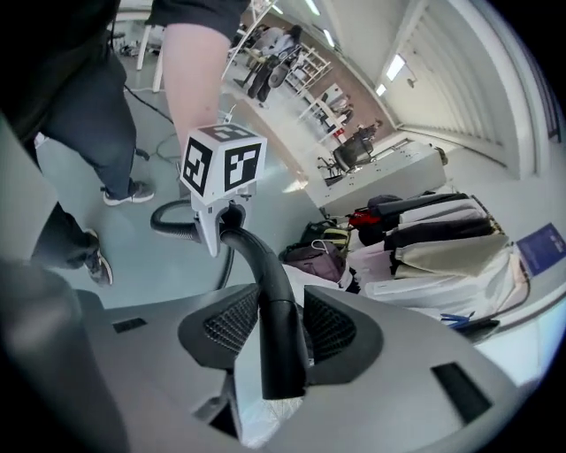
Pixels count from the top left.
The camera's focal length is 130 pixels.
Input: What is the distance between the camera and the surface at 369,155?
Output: 2.52 m
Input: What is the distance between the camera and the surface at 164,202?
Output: 0.65 m
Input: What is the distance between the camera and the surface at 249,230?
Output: 0.97 m
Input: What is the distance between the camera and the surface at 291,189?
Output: 1.43 m
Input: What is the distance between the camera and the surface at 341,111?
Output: 3.34 m
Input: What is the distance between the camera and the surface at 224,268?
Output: 0.77 m
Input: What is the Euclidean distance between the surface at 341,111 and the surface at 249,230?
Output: 4.84 m
